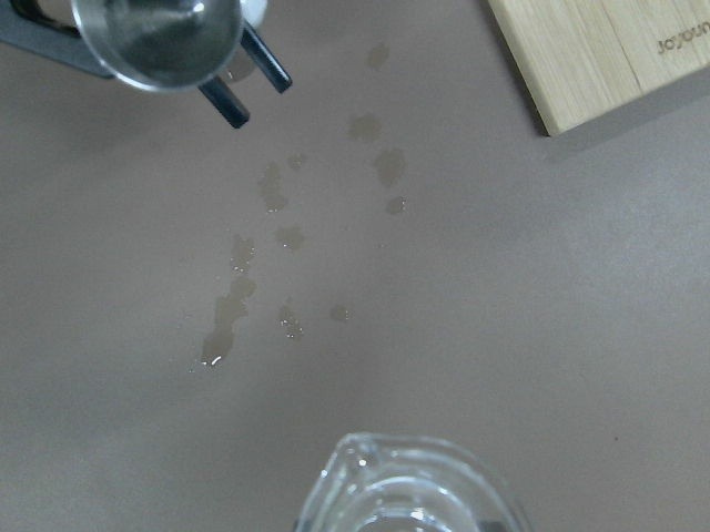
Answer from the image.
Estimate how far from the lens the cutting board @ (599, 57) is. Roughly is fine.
about 0.35m
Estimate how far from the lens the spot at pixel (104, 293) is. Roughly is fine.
about 0.39m
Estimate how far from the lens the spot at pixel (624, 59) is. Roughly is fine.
about 0.35m
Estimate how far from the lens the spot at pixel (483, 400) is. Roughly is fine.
about 0.38m
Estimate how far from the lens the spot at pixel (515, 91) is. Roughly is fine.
about 0.37m
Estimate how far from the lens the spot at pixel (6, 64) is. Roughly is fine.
about 0.38m
